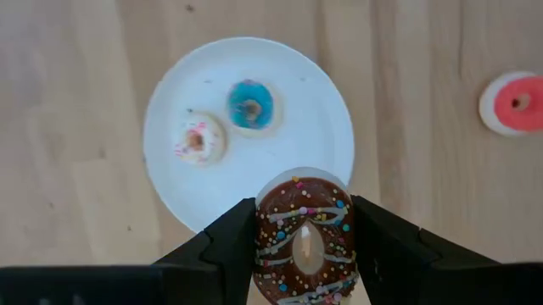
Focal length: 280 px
Consider the small brown sprinkled donut located at [305, 240]. Is the small white-pink donut located at [199, 141] to its right or its left in the image? -> left
Say the small blue donut located at [252, 105] slides left. Does it end up farther from the gripper? -> Yep.
In image coordinates, must the small white-pink donut located at [199, 141] move up or down to reach the small brown sprinkled donut located at [305, 240]? -> down
Hey, if I want the gripper to keep clear of the small blue donut located at [252, 105], should it head down or up in the picture? -> down
When the small brown sprinkled donut located at [305, 240] is the comparison point, does the small white-pink donut located at [199, 141] sit farther from the camera or closer to it? -> farther
